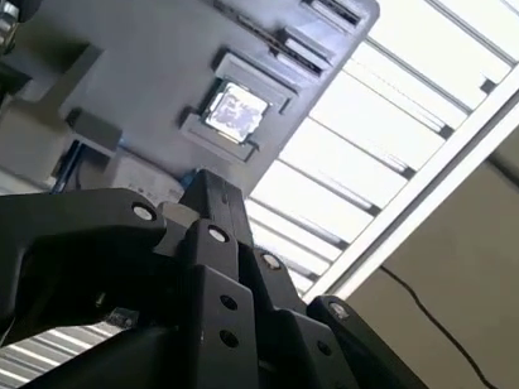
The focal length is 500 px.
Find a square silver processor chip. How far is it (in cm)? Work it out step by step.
Position in the image: (235, 114)
Edge pixels: (214, 99), (258, 126)
Size in pixels = √((258 - 214)² + (126 - 99)²) = 52 px
Real size ≈ 3.6 cm
Distance = focal length × real size / size in pixels = 500 × 3.6 / 52 = 34.6 cm
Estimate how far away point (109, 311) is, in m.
0.108
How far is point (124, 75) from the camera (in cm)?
33.7
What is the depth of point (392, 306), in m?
1.490
